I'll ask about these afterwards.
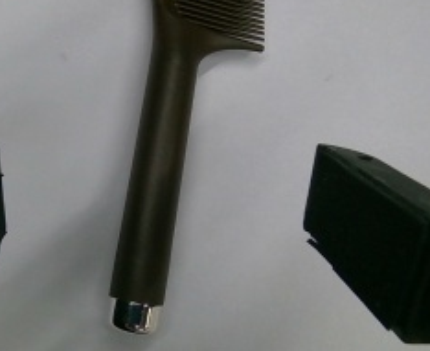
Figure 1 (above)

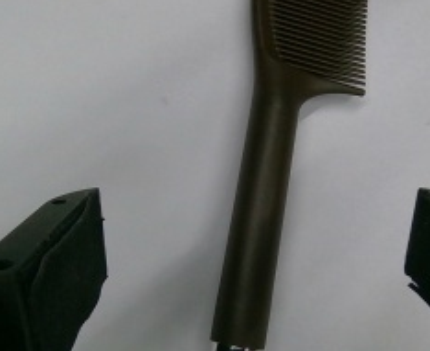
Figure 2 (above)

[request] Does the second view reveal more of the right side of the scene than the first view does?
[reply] No.
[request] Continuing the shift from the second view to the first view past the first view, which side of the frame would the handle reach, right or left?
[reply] Left.
